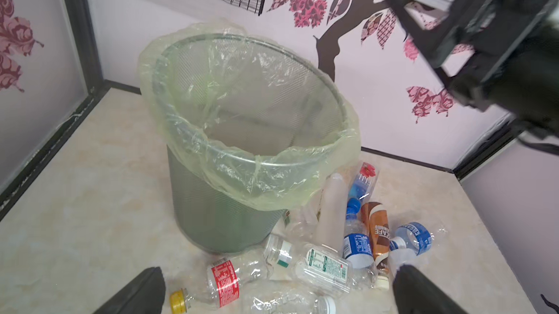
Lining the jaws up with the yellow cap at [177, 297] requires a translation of 5.6 inches left and 10.1 inches down.
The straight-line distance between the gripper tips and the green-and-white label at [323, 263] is 15.1 inches.
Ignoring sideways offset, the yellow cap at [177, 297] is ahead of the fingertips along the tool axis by 6.4 inches.
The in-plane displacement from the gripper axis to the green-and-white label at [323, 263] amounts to 3.4 inches right and 11.4 inches down.
